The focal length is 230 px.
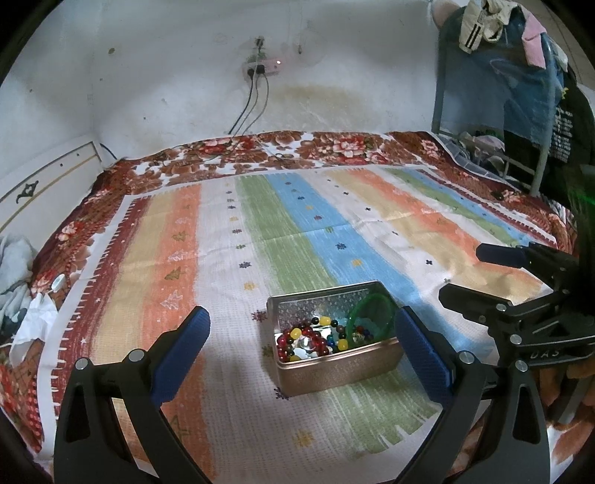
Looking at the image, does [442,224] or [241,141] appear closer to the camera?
[442,224]

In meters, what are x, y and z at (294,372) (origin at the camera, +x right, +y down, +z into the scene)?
(-0.006, 0.111, 0.180)

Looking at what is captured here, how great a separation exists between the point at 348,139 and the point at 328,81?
1.184ft

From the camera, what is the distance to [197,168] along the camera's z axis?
83.3 cm

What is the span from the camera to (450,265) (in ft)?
1.28

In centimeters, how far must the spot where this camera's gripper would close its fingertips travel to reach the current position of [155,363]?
8.7

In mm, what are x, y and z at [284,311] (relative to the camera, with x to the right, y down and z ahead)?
(-21, 78, 263)

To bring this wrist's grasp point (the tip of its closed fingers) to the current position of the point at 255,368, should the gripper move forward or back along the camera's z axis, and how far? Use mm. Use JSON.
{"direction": "forward", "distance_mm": 104}

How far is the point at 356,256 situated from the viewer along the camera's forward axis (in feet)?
1.39

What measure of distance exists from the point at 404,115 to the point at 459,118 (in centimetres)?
54.0

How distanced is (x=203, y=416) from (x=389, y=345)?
8.08 inches

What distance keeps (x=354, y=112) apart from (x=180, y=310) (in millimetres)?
1302

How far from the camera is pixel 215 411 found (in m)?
0.18

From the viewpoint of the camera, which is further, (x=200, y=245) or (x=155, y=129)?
(x=155, y=129)

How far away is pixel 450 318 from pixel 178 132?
1302 mm

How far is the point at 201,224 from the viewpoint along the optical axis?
50.2cm

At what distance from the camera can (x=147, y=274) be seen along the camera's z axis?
0.35 metres

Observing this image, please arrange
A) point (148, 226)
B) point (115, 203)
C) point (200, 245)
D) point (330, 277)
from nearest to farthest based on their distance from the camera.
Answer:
point (330, 277) → point (200, 245) → point (148, 226) → point (115, 203)

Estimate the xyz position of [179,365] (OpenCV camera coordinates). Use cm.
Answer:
(-4.9, 4.8, 7.4)

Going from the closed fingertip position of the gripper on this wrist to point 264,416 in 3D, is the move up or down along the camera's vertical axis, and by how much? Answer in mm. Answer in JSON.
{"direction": "down", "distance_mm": 140}

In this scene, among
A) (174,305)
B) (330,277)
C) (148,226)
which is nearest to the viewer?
(174,305)

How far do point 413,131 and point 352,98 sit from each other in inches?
17.36

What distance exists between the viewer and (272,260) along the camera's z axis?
1.339 feet

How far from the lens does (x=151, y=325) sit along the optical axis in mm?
264

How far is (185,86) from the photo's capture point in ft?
2.70

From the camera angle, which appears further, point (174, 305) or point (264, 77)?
point (264, 77)

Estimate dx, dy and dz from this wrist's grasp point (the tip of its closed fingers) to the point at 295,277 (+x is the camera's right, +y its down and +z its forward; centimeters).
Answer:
(-1.1, 1.8, 24.1)
